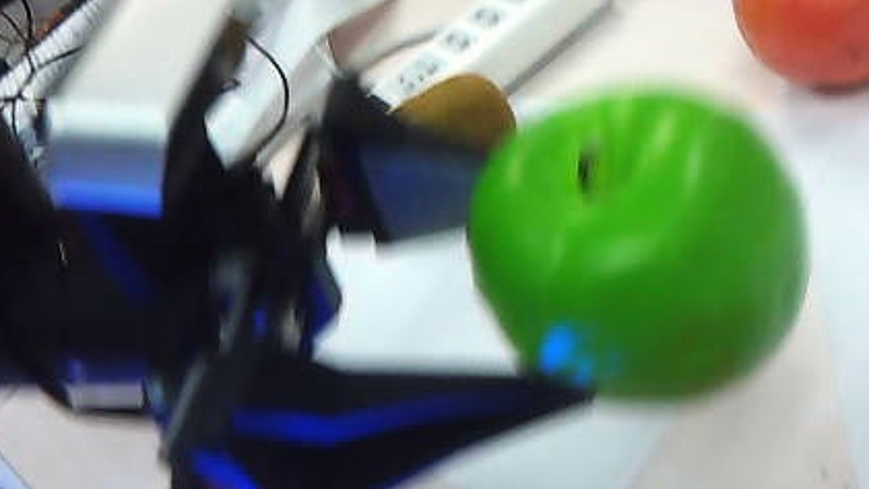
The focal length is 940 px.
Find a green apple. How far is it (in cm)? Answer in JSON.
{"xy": [636, 223], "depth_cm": 19.9}
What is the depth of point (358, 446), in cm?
23.1
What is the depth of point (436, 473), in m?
0.362
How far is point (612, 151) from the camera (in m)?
0.211
